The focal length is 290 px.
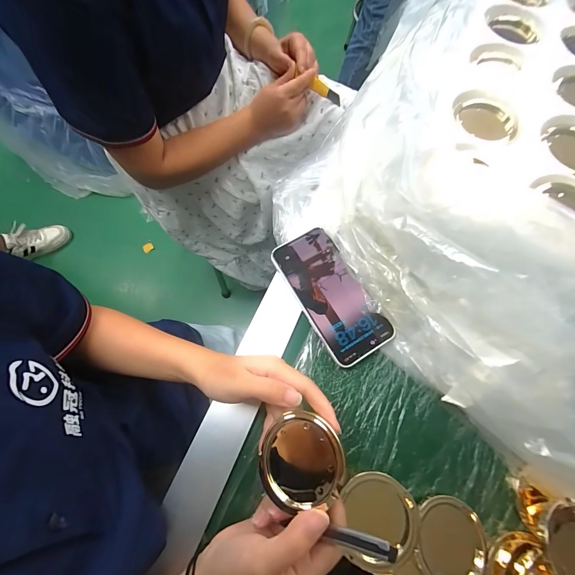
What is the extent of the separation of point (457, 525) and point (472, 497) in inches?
1.25

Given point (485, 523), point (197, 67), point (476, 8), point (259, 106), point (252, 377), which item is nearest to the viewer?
point (252, 377)

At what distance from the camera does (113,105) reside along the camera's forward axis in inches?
14.96

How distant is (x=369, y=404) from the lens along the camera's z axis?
314 millimetres

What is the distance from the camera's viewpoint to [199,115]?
543 mm

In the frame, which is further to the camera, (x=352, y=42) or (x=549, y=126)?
(x=352, y=42)

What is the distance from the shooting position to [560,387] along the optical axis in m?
0.232

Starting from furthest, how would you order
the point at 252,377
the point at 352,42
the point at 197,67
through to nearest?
the point at 352,42 > the point at 197,67 > the point at 252,377

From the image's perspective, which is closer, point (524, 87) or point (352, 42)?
point (524, 87)

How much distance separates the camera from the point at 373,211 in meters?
0.277

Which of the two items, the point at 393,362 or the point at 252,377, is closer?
the point at 252,377

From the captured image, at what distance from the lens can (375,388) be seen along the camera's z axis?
31.9 cm

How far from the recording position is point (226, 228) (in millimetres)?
686

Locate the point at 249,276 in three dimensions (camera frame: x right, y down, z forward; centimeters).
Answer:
(-12.1, -3.7, 91.5)

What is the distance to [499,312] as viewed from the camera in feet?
0.789

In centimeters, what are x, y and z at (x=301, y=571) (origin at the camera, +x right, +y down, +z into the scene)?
(1.0, 20.5, 20.9)

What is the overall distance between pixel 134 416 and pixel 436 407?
33.4cm

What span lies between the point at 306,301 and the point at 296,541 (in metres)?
0.208

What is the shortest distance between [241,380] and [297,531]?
0.112 metres

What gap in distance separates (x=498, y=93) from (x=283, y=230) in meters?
0.297

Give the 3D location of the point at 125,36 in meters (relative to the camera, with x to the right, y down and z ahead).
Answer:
(-0.192, -0.298, 0.342)

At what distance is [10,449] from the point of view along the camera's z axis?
0.184 meters

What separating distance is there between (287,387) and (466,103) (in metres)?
0.374
